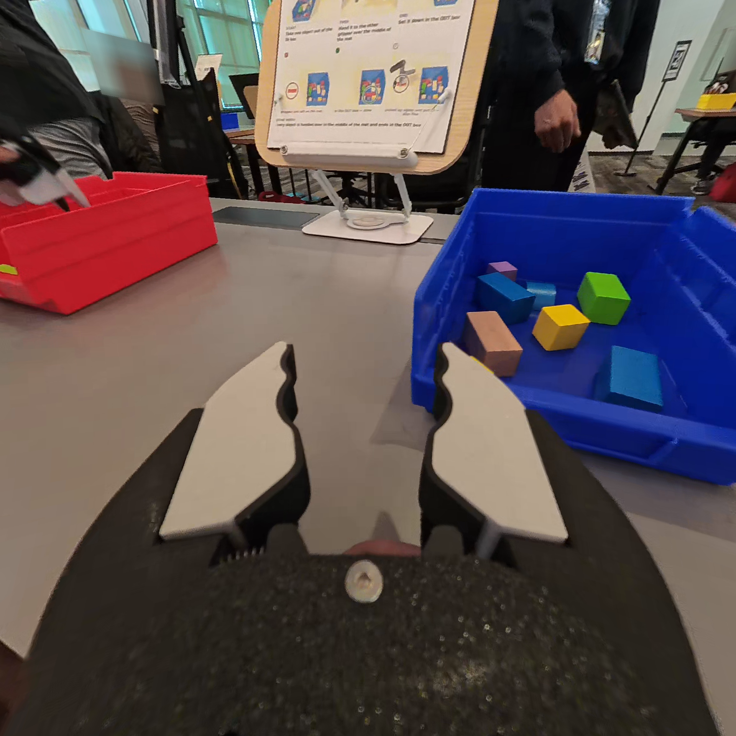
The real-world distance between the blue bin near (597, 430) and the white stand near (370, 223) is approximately 534 millimetres.
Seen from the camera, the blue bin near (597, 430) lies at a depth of 178 millimetres.
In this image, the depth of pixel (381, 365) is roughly 288 millimetres.
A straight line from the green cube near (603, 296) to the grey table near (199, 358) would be 406 millimetres long.
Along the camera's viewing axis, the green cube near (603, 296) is 307 millimetres out.
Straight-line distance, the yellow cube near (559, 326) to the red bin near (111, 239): 526 millimetres.
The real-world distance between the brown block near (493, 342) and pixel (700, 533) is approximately 162 millimetres.
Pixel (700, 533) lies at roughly 171 millimetres from the camera.
